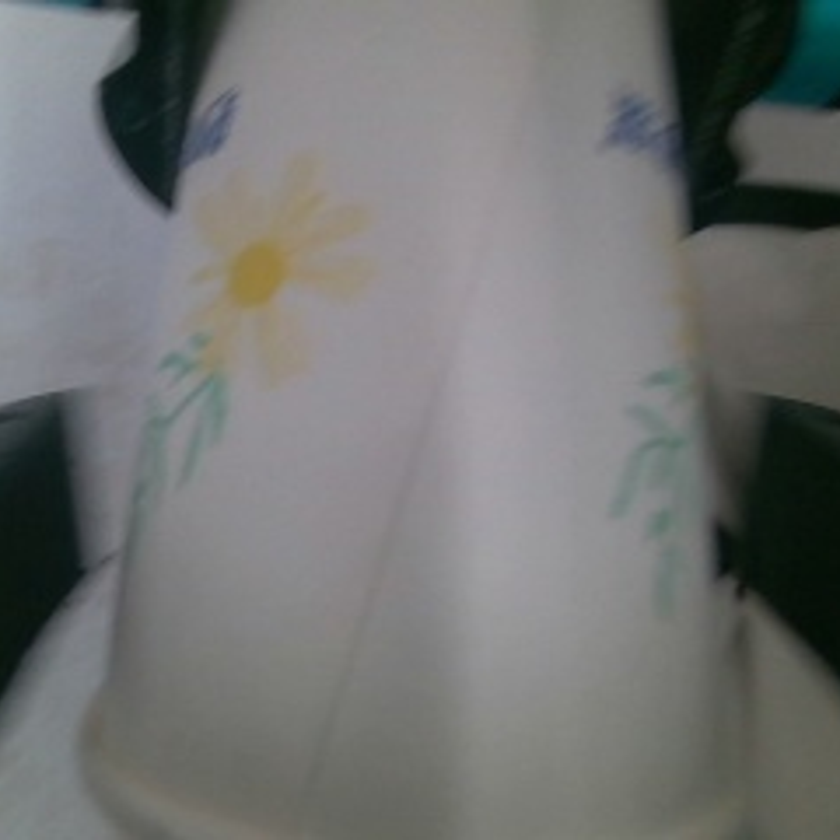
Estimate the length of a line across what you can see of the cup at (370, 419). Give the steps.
True span ~ 5.1 cm
Edge pixels: (148, 419), (701, 419)
Apparent span = 701 - 148 = 553 px
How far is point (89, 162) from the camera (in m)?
0.220
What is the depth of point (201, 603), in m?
0.065
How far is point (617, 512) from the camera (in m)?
0.064
